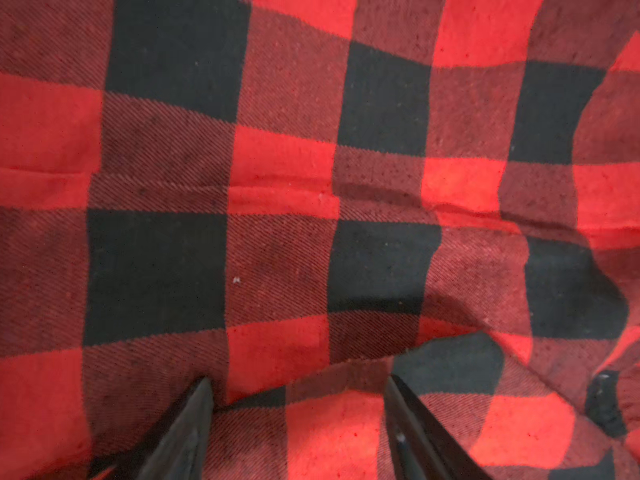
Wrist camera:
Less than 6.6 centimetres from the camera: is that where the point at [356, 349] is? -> no
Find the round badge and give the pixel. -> no round badge in this image
